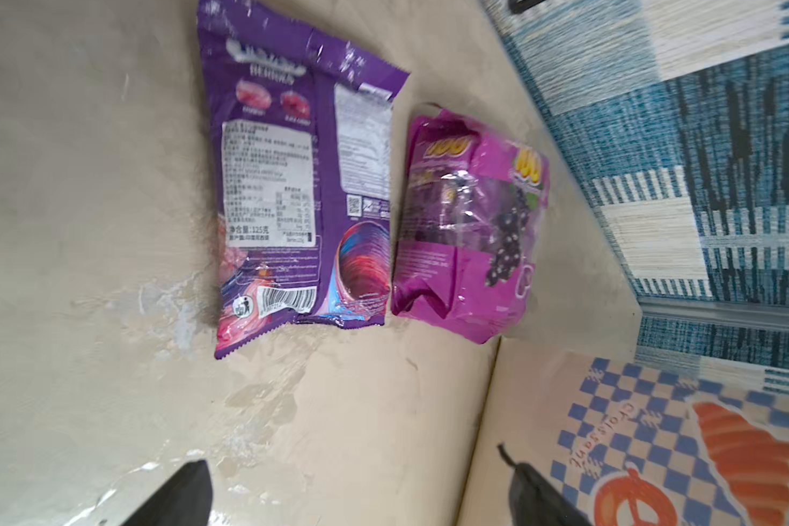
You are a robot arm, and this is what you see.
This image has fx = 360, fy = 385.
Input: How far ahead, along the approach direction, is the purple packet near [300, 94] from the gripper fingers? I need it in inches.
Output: Estimated 6.3 in.
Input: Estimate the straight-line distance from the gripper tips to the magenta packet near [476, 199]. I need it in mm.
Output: 209 mm.
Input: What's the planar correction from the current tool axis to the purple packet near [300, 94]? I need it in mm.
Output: Move the gripper 29 mm left and 83 mm up.
